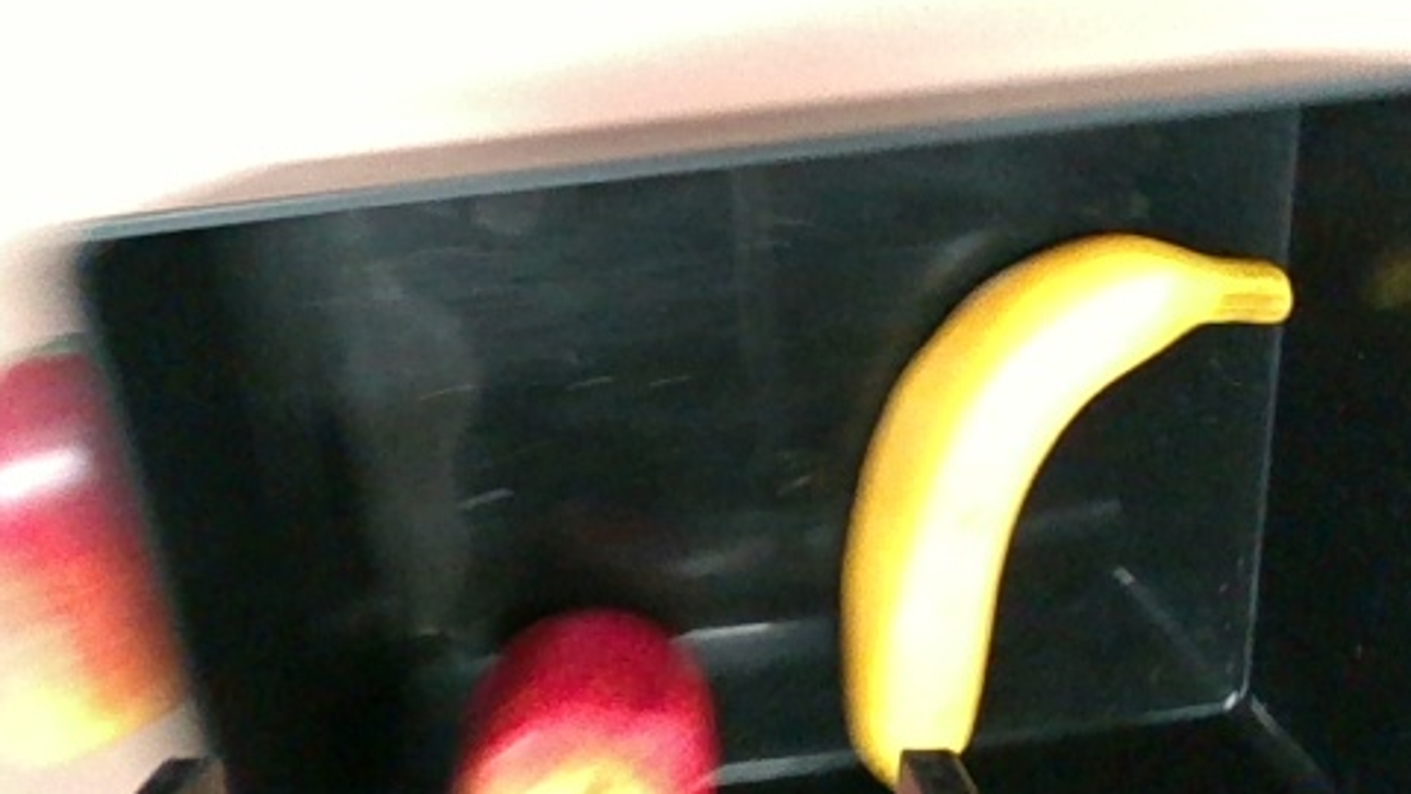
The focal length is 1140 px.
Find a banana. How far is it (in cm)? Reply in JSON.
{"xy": [989, 395], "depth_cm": 30.7}
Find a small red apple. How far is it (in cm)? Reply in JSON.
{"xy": [583, 783], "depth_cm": 30.9}
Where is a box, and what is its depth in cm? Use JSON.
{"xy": [445, 395], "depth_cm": 33.0}
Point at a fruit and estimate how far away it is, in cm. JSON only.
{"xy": [27, 498], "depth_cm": 27.7}
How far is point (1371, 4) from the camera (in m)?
0.306
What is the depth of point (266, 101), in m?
0.298
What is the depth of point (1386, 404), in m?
0.304
